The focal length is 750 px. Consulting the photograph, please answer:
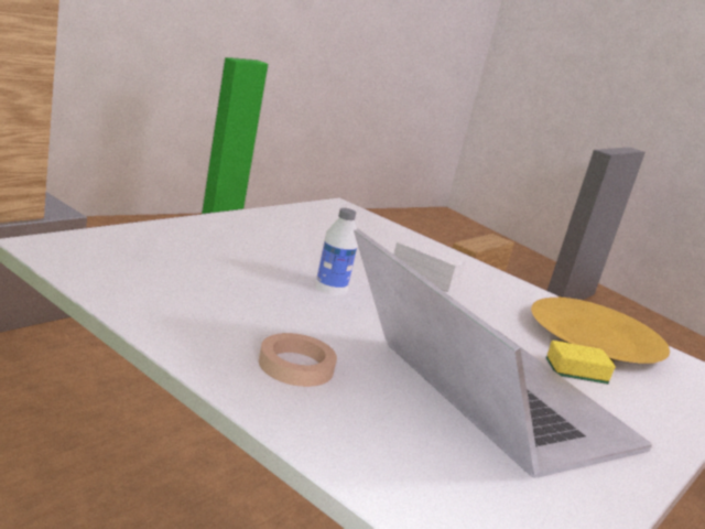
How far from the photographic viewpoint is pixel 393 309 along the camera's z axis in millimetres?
1087

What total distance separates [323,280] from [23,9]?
1.675 m

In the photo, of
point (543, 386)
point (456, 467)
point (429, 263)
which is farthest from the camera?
point (429, 263)

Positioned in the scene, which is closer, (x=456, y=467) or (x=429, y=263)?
(x=456, y=467)

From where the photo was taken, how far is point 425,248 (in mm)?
1507

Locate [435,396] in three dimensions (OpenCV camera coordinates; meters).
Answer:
(0.119, 0.189, 1.076)

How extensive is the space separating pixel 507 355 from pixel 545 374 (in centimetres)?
39.6

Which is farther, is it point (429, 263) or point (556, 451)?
point (429, 263)

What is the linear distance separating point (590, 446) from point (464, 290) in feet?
1.743

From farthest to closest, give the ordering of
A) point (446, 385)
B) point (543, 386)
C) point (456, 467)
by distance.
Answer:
point (543, 386)
point (446, 385)
point (456, 467)

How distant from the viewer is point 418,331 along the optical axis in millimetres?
1043

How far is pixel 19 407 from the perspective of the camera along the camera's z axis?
7.765ft

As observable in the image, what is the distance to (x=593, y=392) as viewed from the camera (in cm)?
119.4

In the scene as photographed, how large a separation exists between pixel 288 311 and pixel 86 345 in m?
1.806

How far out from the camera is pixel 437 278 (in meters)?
1.474

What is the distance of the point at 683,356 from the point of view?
1.420m

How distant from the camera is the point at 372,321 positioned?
4.162 feet

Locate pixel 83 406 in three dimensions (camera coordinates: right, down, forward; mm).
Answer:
(-877, 461, 2443)

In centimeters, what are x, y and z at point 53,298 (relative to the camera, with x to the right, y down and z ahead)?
(-45.7, 5.1, 114.7)

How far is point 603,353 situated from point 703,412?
0.178 metres

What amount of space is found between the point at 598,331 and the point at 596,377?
229 millimetres

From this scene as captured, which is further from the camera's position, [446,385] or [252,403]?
[446,385]

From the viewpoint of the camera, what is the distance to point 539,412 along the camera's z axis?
1.069m
